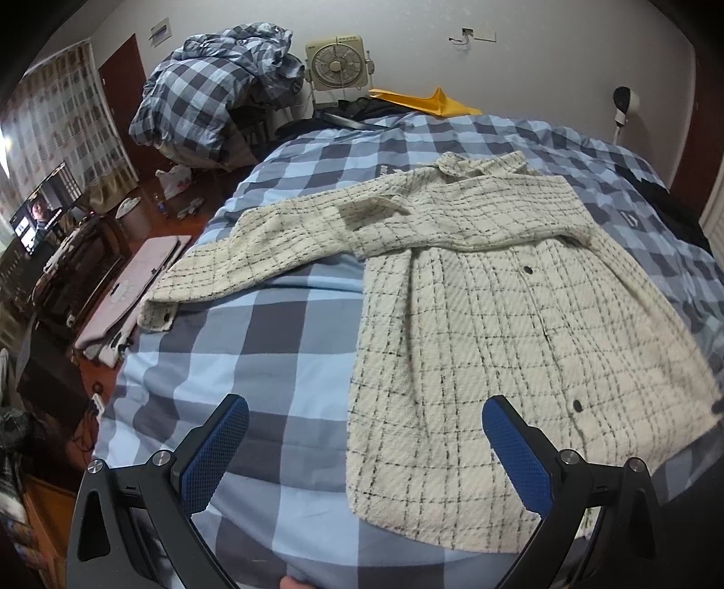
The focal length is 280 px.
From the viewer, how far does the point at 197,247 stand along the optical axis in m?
0.46

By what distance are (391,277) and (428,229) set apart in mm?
119

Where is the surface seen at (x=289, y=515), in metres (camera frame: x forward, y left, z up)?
(0.202, 0.072, -0.212)

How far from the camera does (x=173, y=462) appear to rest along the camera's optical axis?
0.191 ft

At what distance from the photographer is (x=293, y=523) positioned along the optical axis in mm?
196

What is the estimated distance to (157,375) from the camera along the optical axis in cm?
30.6

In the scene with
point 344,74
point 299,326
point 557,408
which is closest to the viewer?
point 557,408

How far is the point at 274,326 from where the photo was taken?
348mm

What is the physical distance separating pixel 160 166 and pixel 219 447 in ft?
9.12

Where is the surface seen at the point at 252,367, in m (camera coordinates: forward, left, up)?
(0.312, 0.132, -0.086)

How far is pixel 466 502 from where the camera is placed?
7.30 inches

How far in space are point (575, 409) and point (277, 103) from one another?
5.053 ft

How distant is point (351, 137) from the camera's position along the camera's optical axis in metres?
0.76

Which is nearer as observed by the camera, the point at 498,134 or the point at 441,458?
the point at 441,458

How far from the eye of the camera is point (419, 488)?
0.664 feet

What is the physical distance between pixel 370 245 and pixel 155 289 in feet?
1.18

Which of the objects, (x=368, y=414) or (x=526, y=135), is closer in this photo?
(x=368, y=414)

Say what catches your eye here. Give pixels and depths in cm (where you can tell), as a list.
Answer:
- cream plaid shirt (497, 317): 30.7 cm
- small fan (336, 62)
- blue checked bed (253, 345): 33.3 cm
- screen (39, 217)
